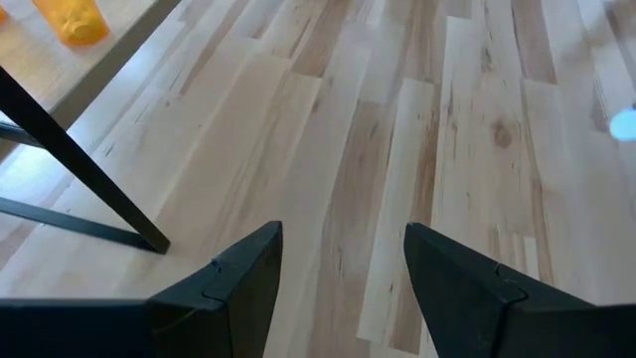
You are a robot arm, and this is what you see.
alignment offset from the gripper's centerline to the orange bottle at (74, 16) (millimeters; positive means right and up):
(-126, 77)
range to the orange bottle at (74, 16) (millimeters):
149
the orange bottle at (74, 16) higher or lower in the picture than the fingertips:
higher
